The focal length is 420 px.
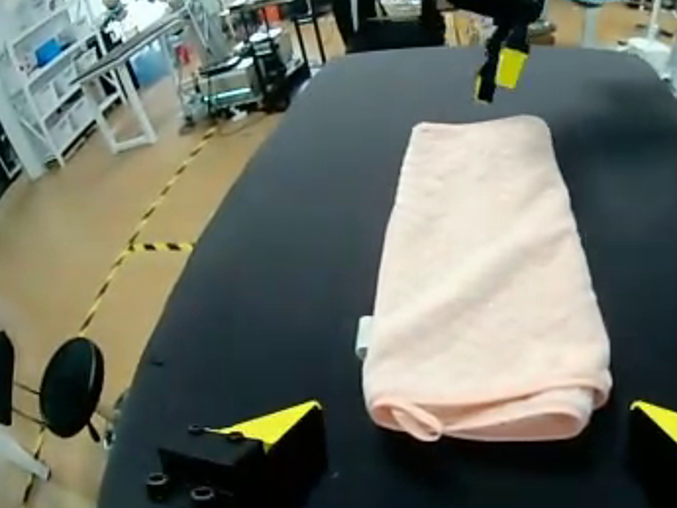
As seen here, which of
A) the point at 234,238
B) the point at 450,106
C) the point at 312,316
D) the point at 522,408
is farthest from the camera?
the point at 450,106

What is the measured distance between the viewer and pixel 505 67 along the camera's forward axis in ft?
1.19

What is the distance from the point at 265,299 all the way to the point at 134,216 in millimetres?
2036

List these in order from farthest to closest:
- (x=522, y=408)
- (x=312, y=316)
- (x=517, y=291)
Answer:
(x=312, y=316) > (x=517, y=291) > (x=522, y=408)

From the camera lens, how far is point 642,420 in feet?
0.26

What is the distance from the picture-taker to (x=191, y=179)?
2.17 m

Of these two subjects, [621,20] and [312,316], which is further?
[621,20]

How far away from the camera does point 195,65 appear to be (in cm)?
347.9

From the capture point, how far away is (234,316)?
1.347 feet

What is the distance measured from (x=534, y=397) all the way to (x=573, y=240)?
0.16 metres

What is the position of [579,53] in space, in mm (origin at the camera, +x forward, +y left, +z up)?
(637, -439, 399)

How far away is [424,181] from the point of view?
431 mm

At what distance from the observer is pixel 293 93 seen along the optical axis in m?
2.50

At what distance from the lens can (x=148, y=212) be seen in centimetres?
209.3

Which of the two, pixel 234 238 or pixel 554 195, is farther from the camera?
pixel 234 238

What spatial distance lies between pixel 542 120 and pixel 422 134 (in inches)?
6.03

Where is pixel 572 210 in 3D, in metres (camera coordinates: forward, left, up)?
(0.378, -0.238, 0.046)

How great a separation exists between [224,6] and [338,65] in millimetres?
2286

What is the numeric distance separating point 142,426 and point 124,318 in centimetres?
145.7

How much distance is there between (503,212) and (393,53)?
1.827 ft

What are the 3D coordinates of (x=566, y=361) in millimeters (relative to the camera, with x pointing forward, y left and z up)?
(243, -149, -75)

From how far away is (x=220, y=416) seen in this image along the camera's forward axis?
338 mm

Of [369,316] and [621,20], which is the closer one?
[369,316]
